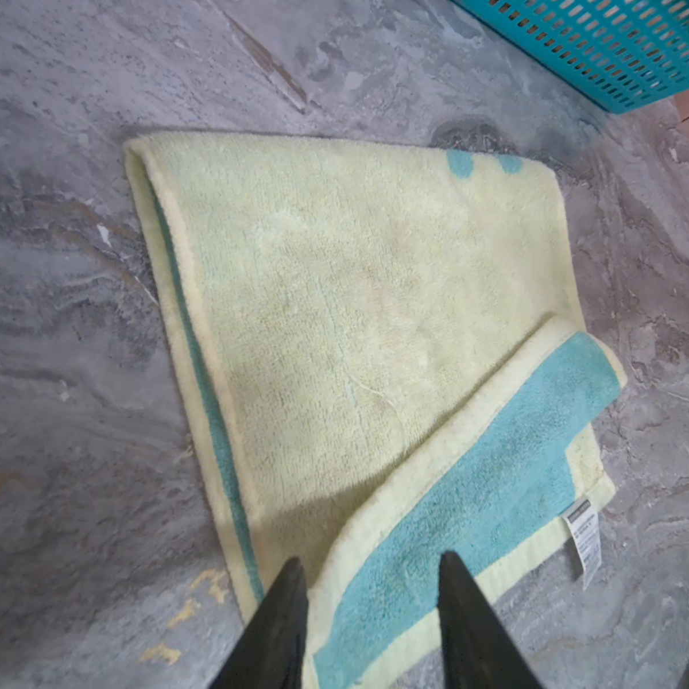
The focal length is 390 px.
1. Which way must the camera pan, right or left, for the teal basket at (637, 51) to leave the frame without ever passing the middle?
left
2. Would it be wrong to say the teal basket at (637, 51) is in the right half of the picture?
no
